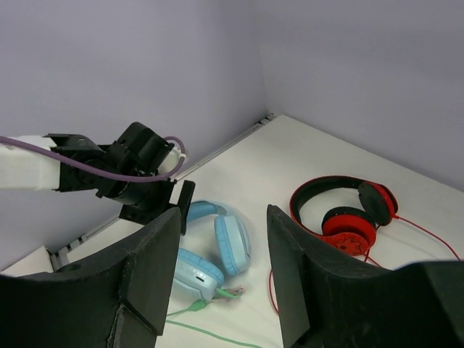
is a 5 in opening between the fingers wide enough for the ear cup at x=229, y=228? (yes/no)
Yes
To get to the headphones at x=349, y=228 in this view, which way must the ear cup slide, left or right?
Right
